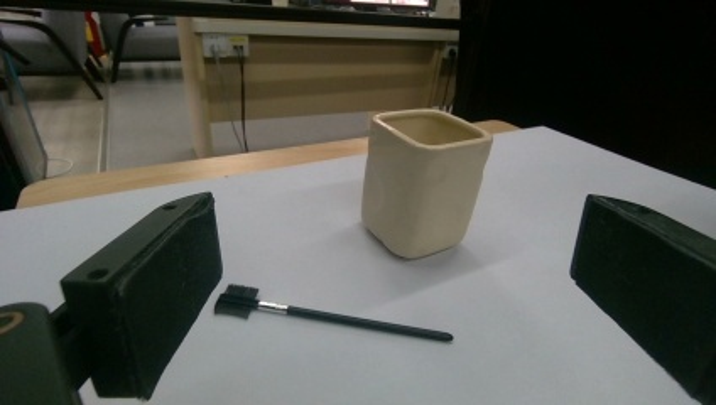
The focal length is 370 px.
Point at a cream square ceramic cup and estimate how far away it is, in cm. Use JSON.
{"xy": [428, 147], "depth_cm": 26.0}
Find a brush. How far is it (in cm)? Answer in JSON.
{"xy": [237, 302], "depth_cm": 25.8}
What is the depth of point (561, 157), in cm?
57.3
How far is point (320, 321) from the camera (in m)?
0.256
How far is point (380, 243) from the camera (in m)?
0.340
